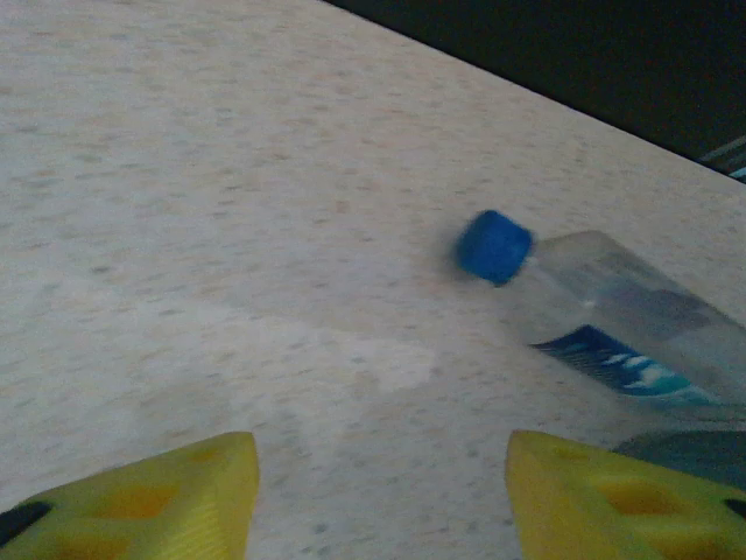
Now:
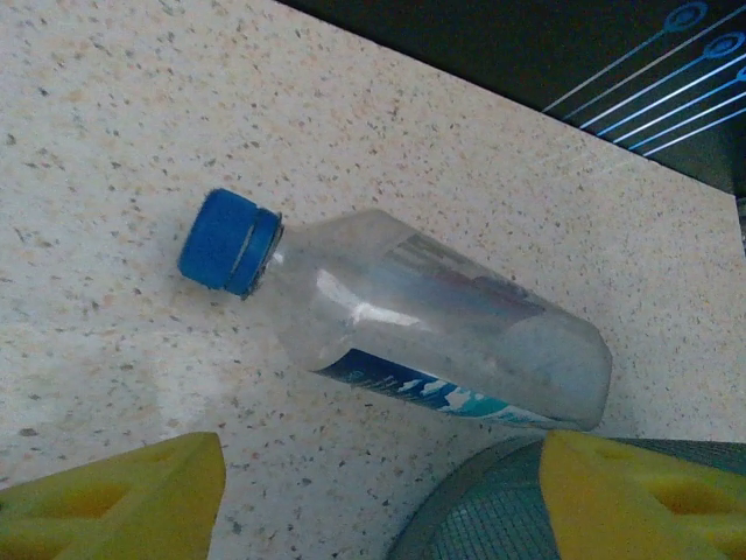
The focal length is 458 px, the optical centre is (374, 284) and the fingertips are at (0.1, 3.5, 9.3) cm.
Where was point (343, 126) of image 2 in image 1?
[545, 170]
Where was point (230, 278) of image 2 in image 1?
[500, 272]
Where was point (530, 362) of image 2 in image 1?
[709, 354]
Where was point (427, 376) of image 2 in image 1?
[635, 351]
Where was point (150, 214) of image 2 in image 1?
[423, 225]
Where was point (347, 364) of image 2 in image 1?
[572, 338]
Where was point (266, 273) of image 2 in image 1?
[518, 271]
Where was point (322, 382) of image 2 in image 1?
[531, 356]
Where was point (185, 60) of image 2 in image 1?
[446, 120]
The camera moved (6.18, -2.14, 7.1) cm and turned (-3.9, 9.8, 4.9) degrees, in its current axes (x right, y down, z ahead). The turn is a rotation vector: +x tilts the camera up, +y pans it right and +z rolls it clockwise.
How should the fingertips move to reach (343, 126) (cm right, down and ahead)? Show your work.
Same point in image 1: (545, 170)
Lens distortion: small
Without the rotation = (545, 170) rotated by (3.9, -9.8, -4.9) degrees = (452, 132)
Disparity in x = 452 − 343 = 109 px
Pixels from centre = 452 − 374 = 78 px
Depth = (focal length × move right − pixels from centre × move ahead) ÷ disparity = (458 × 6.18 − 78 × 7.1) ÷ 109 = (2830.44 − 553.8) ÷ 109 = 2276.64 ÷ 109 = 20.9 cm
Right of the camera = (x − centre x) × depth ÷ focal length = (343 − 374) × 20.9 ÷ 458 = -1.4 cm
Down from the camera = (y − centre y) × depth ÷ focal length = (126 − 284) × 20.9 ÷ 458 = -7.2 cm
From the fingertips = (right, down, depth) − fingertips = (-1.4, -7.2, 20.9) − (0.1, 3.5, 9.3) = (-1.5, -10.7, 11.6) cm
Between the fingers? no
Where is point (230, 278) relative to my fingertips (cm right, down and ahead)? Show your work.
Same point in image 1: (500, 272)
Lens distortion: small
Without the rotation = (500, 272) rotated by (3.9, -9.8, -4.9) degrees = (416, 234)
Disparity in x = 416 − 230 = 186 px
Pixels from centre = 416 − 374 = 42 px
Depth = (focal length × move right − pixels from centre × move ahead) ÷ disparity = (458 × 6.18 − 42 × 7.1) ÷ 186 = (2830.44 − 298.2) ÷ 186 = 2532.24 ÷ 186 = 13.6 cm
Right of the camera = (x − centre x) × depth ÷ focal length = (230 − 374) × 13.6 ÷ 458 = -4.3 cm
Down from the camera = (y − centre y) × depth ÷ focal length = (278 − 284) × 13.6 ÷ 458 = -0.2 cm
From the fingertips = (right, down, depth) − fingertips = (-4.3, -0.2, 13.6) − (0.1, 3.5, 9.3) = (-4.4, -3.7, 4.3) cm
Between the fingers? no
